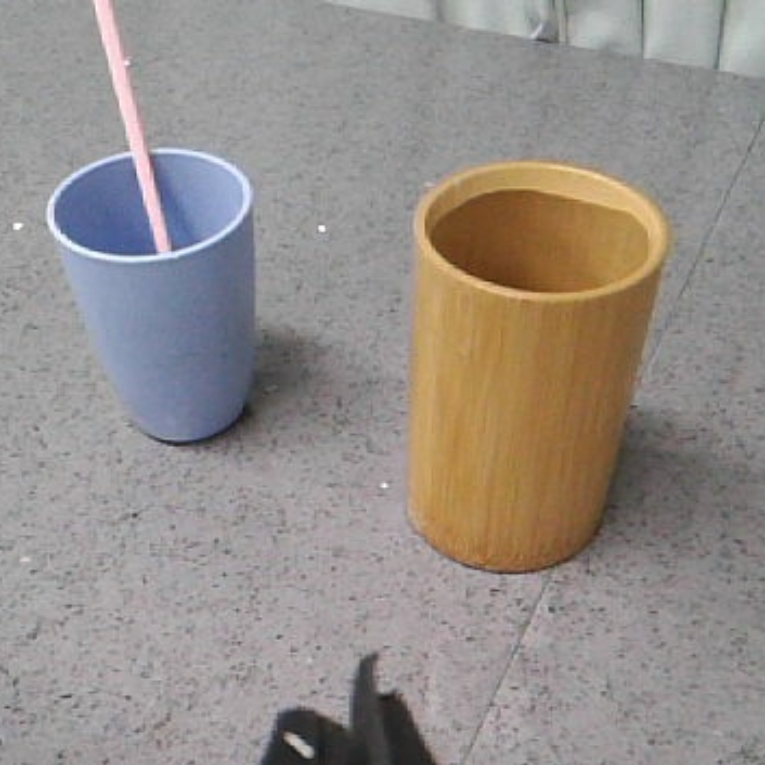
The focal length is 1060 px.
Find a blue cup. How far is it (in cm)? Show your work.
Location: (170, 315)
Edges: (76, 298), (254, 293)
Span in pixels = √((254 − 76)² + (298 − 293)²) = 178 px
True span ≈ 7.0 cm
Depth = focal length × true span / span in pixels = 1060 × 7.0 / 178 = 41.7 cm
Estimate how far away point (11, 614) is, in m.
0.411
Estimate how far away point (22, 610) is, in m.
0.412
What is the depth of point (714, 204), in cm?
59.0
